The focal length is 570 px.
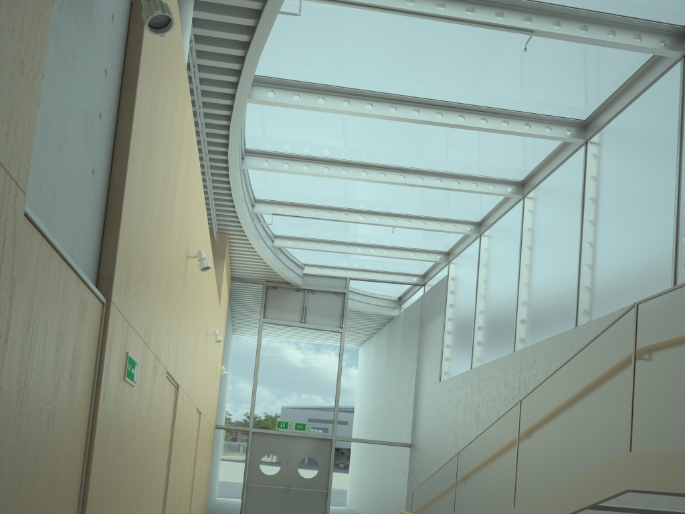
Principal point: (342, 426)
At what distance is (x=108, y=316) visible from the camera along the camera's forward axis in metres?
2.61

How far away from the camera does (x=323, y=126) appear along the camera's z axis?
7.74m

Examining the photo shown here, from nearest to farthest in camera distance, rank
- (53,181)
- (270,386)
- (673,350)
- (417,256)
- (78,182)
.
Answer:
(53,181), (78,182), (673,350), (417,256), (270,386)

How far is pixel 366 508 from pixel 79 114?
1204 cm

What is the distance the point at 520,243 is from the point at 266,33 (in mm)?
5340

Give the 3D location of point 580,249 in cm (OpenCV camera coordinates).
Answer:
(311, -232, 743)

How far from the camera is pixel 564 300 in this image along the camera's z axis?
7.68m

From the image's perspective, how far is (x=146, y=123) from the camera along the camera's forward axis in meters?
2.95

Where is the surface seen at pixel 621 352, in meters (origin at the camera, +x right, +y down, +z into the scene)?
(1.92, -0.52, 3.92)

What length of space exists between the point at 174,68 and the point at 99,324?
2056mm

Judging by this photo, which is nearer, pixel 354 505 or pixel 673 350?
pixel 673 350

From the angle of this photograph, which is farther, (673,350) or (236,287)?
(236,287)

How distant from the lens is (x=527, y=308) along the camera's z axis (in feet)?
28.6

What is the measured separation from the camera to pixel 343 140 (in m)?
8.07

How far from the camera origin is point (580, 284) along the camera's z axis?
7.34 m

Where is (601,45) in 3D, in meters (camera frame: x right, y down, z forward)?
(2.61, -3.86, 5.75)

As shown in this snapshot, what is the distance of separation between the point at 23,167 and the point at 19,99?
163 millimetres

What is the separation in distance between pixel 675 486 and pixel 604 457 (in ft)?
2.37

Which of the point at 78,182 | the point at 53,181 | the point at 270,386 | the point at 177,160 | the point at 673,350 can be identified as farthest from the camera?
the point at 270,386

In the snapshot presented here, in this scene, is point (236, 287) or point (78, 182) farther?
point (236, 287)

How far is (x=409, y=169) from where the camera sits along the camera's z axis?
8.84m

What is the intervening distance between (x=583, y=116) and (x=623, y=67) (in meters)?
0.94

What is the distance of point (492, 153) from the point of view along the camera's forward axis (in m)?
8.33
